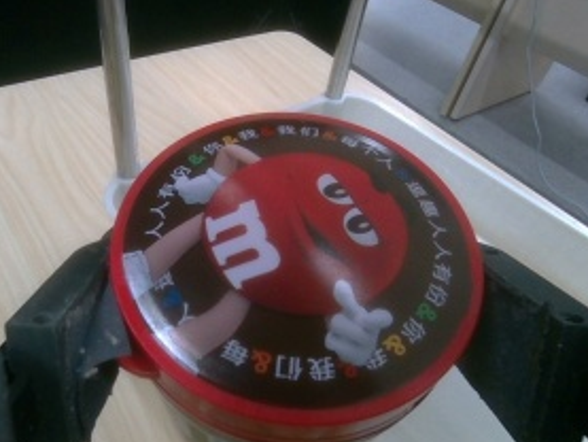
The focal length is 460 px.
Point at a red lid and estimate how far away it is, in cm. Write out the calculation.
Position in the image: (298, 260)
Endpoints: (113, 277), (480, 277)
Span in the image = 480 - 113 = 367 px
True span ≈ 6.3 cm
Depth = focal length * true span / span in the image = 460 * 6.3 / 367 = 7.9 cm
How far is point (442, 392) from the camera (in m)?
0.258
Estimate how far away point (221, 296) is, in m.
0.075
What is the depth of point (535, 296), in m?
0.073
